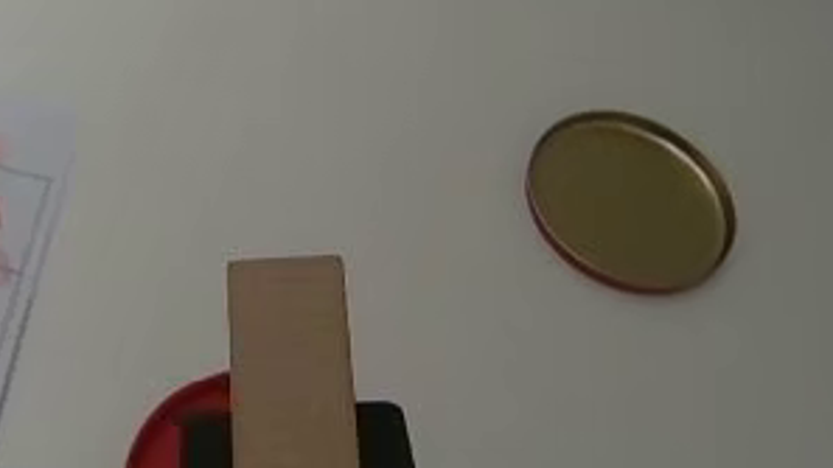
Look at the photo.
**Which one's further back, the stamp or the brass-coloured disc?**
The brass-coloured disc

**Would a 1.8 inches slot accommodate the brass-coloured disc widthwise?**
No

